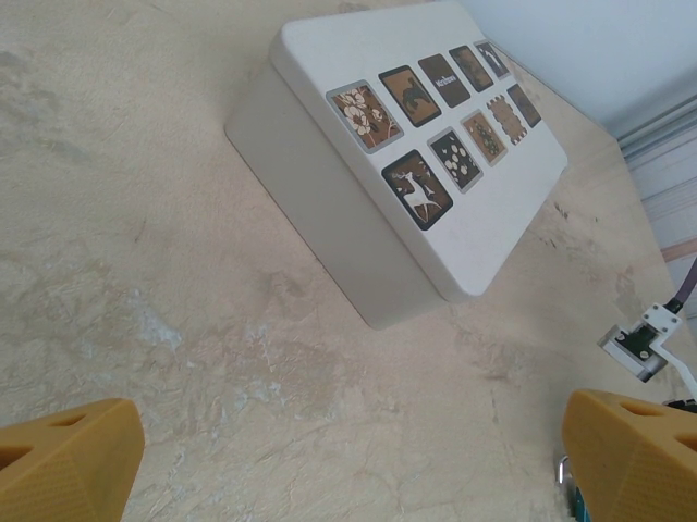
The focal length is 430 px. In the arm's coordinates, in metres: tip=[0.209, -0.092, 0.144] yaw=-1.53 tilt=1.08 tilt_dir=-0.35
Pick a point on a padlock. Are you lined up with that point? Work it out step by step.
Padlock: pixel (567, 487)
Going straight down, the gripper lands at: (175, 448)
Gap right in the image: about 0.316 m
Gap up in the image: about -0.014 m
Image right, in the arm's axes = (cos(yaw), sin(yaw)) = (cos(-1.53), sin(-1.53)) = (0.041, -0.999)
Image up, in the arm's axes = (-sin(yaw), cos(yaw)) = (0.999, 0.041)
Move = gap right * image right + gap up * image up = 0.316 * (0.041, -0.999) + (-0.014) * (0.999, 0.041) = (-0.001, -0.316) m
Target = tip + move = (0.209, -0.092) + (-0.001, -0.316) = (0.208, -0.408) m
Distance to move = sqrt((-0.001)^2 + (-0.316)^2) = 0.316 m
Lined up (within 0.02 m)? 0.316 >= 0.02, so no
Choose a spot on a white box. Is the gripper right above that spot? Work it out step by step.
White box: pixel (415, 163)
Going straight down, the gripper lands at: (175, 448)
Gap right in the image: about 0.080 m
Gap up in the image: about 0.146 m
Image right, in the arm's axes = (cos(yaw), sin(yaw)) = (cos(-1.53), sin(-1.53)) = (0.041, -0.999)
Image up, in the arm's axes = (-sin(yaw), cos(yaw)) = (0.999, 0.041)
Move = gap right * image right + gap up * image up = 0.080 * (0.041, -0.999) + 0.146 * (0.999, 0.041) = (0.149, -0.074) m
Target = tip + move = (0.209, -0.092) + (0.149, -0.074) = (0.358, -0.166) m
Distance to move = sqrt(0.149^2 + (-0.074)^2) = 0.166 m
Lined up (within 0.02 m)? 0.166 >= 0.02, so no
